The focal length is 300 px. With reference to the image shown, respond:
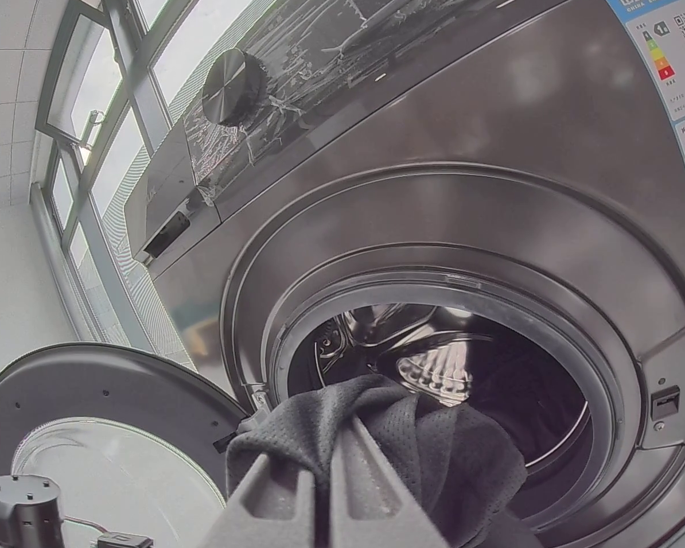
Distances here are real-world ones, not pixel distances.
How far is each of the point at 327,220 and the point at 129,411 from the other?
30.4cm

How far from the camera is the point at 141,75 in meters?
1.236

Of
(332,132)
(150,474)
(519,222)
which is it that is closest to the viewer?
(519,222)

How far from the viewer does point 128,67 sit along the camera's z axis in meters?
1.191

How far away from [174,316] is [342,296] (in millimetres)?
274

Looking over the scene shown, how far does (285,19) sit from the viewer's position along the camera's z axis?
159mm

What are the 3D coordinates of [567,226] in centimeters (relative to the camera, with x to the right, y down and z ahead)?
(12.4, -2.3, 14.1)

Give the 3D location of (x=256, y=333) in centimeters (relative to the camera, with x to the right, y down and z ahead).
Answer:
(-8.9, 6.3, 30.1)

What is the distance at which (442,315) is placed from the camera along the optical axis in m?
0.503

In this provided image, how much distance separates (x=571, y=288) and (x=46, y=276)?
4354 millimetres

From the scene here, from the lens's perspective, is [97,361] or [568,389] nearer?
[97,361]

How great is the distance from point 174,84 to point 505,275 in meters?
1.772

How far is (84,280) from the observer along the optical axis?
2685mm

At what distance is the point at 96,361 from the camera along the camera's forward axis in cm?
26.1

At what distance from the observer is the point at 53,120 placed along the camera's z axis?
1.716 m

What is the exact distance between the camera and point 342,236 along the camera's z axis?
0.696 ft

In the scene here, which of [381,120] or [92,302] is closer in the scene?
[381,120]
